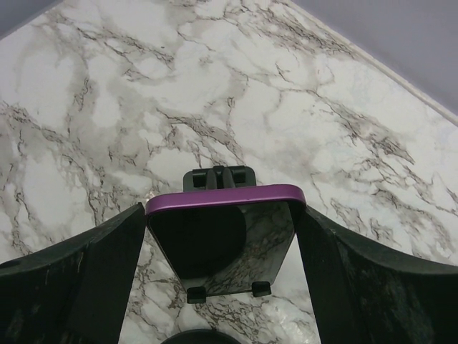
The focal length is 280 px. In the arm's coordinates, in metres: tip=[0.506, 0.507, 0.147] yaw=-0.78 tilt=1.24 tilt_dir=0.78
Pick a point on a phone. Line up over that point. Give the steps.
Phone: pixel (222, 237)
Going straight down, the gripper lands at: (219, 210)
Error right in the picture ~ 0.001 m
Error up in the picture ~ -0.014 m
Picture right, in the arm's axes = (cos(yaw), sin(yaw)) = (cos(-0.78), sin(-0.78)) = (0.711, -0.703)
Picture up, in the arm's axes = (-sin(yaw), cos(yaw)) = (0.703, 0.711)
Move = error right * picture right + error up * picture up = 0.001 * (0.711, -0.703) + (-0.014) * (0.703, 0.711) = (-0.009, -0.011) m
New position = tip + move = (0.506, 0.507) + (-0.009, -0.011) = (0.497, 0.496) m
Length of the move = sqrt((-0.009)**2 + (-0.011)**2) = 0.014 m
Lined up already (within 0.02 m)? 0.014 < 0.02, so yes
